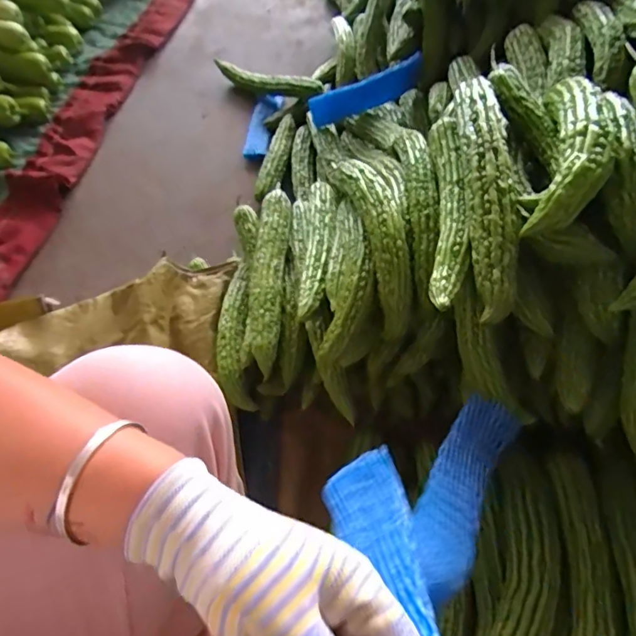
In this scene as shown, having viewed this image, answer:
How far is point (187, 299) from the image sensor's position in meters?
0.80

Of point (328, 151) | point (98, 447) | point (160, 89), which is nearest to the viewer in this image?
point (98, 447)

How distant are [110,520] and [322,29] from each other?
1.41m

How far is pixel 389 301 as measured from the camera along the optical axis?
0.56 metres

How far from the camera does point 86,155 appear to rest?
109.5 centimetres

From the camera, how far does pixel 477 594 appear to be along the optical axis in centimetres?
55.8

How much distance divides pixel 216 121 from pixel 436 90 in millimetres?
534

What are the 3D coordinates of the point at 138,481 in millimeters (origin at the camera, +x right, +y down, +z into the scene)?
(-87, 79, 242)

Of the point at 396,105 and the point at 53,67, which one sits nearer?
the point at 396,105

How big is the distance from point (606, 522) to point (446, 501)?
0.21 m

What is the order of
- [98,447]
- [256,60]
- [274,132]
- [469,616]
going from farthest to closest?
[256,60], [274,132], [469,616], [98,447]

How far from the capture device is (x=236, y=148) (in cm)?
105.8

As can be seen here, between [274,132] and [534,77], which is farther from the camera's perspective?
[274,132]

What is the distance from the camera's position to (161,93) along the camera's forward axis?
1.18 metres

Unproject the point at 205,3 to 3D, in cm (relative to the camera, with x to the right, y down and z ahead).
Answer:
(-31.8, -88.9, 141.2)

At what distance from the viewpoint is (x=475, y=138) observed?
1.735 feet

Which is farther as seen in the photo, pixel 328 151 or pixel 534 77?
pixel 328 151

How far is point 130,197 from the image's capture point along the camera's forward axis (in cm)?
96.9

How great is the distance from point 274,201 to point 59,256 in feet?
1.44

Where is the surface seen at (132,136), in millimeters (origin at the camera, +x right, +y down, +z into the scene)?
(-399, -391, 1076)

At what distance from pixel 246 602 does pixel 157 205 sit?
89.0 cm

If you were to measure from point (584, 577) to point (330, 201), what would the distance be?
0.56 metres

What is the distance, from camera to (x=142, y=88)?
120.9 cm
